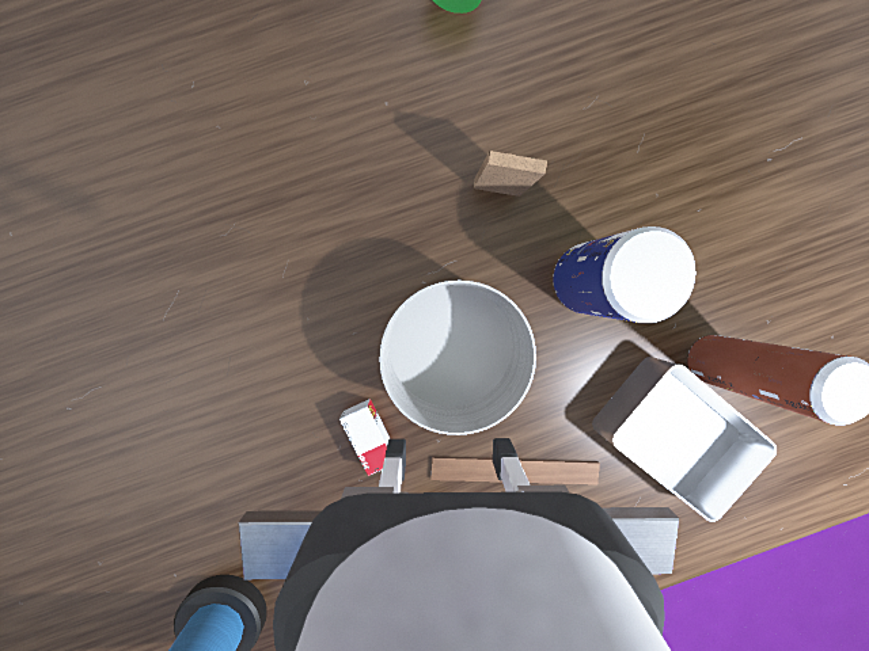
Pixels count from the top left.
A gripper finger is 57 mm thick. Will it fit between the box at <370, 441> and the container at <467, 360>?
No

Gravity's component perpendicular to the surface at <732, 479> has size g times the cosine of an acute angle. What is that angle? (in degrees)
90

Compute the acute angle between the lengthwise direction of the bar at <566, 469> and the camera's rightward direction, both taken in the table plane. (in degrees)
3

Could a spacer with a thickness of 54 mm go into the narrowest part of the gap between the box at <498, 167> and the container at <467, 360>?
Yes

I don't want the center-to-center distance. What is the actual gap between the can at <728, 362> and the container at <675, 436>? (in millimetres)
10

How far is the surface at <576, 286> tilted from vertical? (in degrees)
0

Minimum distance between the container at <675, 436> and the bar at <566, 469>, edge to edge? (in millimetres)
25

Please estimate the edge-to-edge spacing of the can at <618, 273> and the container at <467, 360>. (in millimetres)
55

